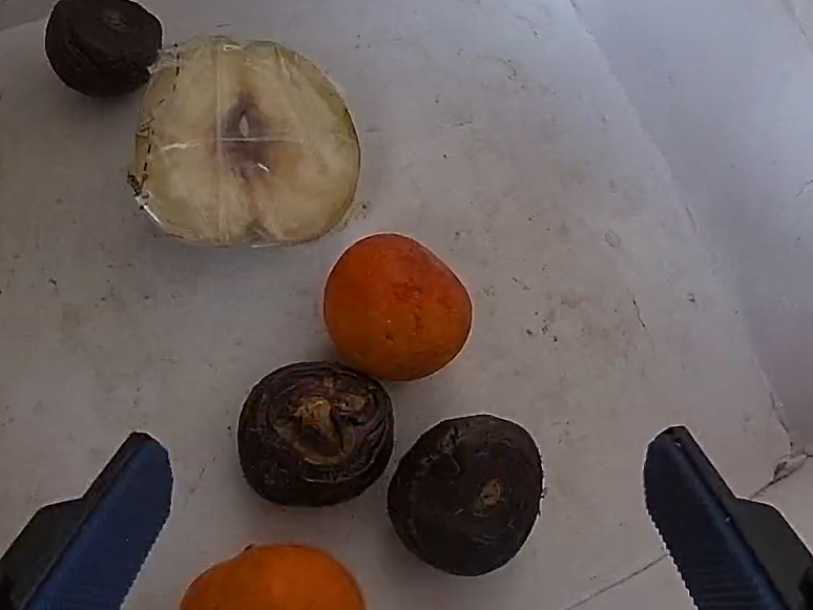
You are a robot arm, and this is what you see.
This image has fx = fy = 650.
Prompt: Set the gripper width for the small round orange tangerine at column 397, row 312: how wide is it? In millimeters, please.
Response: 37 millimeters

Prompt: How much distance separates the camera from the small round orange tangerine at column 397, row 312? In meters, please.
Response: 0.153 meters

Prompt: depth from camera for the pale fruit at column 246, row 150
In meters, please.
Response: 0.164 meters

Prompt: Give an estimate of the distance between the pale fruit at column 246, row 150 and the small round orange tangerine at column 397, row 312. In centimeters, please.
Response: 5.8 centimeters

